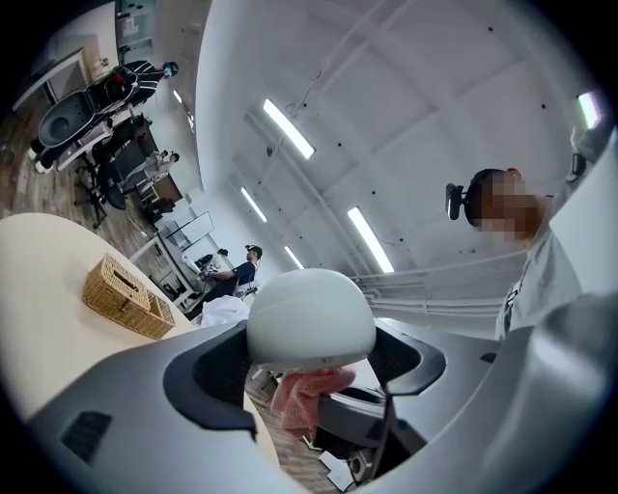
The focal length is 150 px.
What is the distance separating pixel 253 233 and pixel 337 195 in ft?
11.349

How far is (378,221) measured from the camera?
279.7 centimetres

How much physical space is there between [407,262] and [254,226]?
16.319 feet

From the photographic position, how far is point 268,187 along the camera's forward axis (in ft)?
13.570

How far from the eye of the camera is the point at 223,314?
1.085 metres

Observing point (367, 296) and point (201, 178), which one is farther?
point (201, 178)

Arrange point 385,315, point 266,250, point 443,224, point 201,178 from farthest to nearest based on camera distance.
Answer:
point 266,250
point 201,178
point 385,315
point 443,224

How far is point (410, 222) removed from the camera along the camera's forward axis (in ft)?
7.707

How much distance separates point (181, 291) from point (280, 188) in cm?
342.7

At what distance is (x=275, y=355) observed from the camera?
81 mm

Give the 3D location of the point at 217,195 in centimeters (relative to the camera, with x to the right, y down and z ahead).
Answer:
(-334.0, -204.7, 471.2)

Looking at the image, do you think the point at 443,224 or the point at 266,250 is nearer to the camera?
the point at 443,224

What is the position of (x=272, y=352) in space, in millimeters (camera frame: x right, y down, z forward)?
(-23, 66, 82)

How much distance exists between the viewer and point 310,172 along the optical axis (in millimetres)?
3096

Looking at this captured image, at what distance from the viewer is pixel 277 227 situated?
5.029m

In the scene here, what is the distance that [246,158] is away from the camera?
152.12 inches

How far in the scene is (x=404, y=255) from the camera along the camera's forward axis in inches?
110.37

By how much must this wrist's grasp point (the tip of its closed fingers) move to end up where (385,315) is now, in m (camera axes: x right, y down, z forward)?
(1.764, 1.447, 2.847)

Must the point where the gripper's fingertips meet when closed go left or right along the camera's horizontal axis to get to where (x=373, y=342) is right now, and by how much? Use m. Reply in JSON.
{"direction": "right", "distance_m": 0.038}

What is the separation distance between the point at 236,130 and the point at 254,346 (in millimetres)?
4760

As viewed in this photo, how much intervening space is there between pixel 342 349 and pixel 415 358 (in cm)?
4.3

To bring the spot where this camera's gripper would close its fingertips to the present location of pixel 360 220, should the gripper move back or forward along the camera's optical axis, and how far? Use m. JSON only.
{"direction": "forward", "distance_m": 1.940}

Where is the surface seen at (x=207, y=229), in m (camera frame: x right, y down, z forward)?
(-3.295, -0.703, 4.193)

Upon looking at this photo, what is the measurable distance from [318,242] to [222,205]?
3.723 metres

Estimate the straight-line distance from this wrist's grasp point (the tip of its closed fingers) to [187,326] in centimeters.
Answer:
91.4

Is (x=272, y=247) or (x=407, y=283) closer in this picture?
(x=407, y=283)

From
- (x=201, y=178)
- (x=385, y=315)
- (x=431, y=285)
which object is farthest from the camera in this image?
(x=201, y=178)
